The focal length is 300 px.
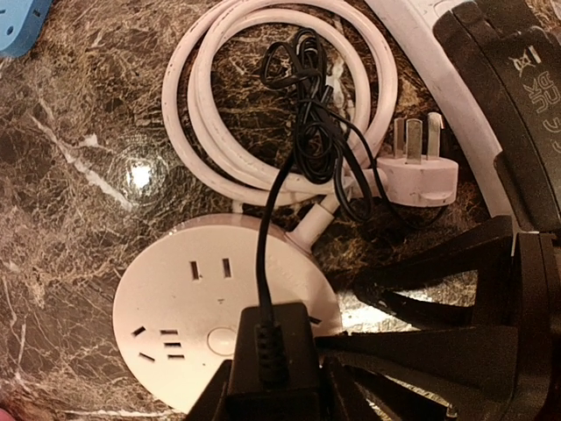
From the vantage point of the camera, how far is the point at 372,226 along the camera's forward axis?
142mm

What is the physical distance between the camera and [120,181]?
13.4cm

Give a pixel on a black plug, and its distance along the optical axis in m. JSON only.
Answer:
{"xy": [277, 351], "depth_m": 0.076}

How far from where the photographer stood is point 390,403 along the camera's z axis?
9.2 cm

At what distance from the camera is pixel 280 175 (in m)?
0.117

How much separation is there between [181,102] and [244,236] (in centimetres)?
7.1

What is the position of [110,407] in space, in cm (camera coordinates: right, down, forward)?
(-10.9, 13.1, 15.2)

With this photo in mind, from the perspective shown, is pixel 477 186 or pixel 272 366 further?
pixel 477 186

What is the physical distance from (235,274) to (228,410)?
0.175 ft

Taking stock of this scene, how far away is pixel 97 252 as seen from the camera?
13.8 centimetres

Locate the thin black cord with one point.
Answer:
(311, 114)

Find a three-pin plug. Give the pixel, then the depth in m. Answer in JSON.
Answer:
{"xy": [419, 171], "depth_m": 0.103}

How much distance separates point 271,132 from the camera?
13.4 centimetres

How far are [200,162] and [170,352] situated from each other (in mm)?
84

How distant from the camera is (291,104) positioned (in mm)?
132

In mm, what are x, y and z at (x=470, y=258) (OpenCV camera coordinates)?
(79, 19, 102)

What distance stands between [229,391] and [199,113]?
0.346ft

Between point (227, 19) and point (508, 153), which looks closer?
point (508, 153)

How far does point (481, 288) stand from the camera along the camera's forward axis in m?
0.103

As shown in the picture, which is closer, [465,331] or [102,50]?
[465,331]
